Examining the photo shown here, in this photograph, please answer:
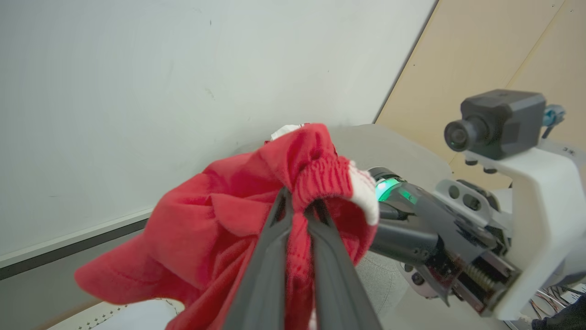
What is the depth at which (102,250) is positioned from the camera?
582mm

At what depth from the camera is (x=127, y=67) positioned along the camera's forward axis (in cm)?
43.9

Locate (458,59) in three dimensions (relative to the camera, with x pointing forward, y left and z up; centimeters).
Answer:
(99.3, -76.0, 52.8)

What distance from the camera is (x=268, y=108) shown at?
801 millimetres

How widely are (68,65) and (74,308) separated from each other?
0.53 meters

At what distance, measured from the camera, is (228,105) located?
2.201 ft

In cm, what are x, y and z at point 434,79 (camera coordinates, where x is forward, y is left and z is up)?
(108.8, -69.9, 47.3)

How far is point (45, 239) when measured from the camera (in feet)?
1.58

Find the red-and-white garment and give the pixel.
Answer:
[205,229]

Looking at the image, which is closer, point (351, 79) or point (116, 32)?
point (116, 32)

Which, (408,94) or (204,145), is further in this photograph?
(408,94)

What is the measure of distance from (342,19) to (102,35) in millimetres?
763

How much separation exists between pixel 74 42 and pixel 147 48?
0.392 feet

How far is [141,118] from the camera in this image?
511 millimetres

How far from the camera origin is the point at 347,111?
1.27 m

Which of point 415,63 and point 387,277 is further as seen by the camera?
point 415,63

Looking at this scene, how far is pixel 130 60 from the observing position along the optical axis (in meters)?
0.44

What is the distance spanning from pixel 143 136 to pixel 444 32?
4.328 feet
